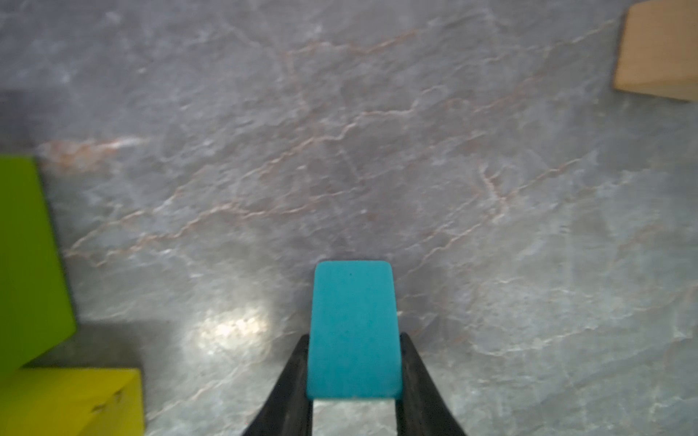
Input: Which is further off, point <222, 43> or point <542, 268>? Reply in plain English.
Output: Probably point <542, 268>.
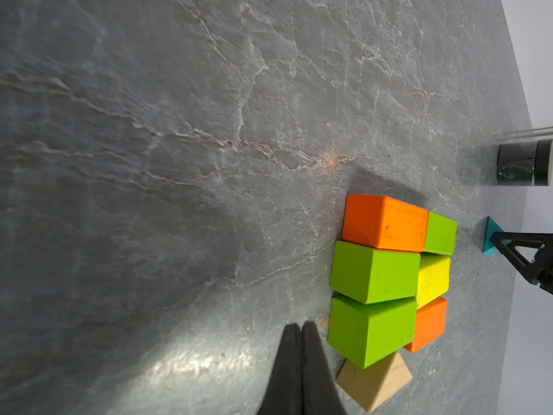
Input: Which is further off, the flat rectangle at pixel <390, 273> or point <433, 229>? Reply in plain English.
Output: Probably point <433, 229>.
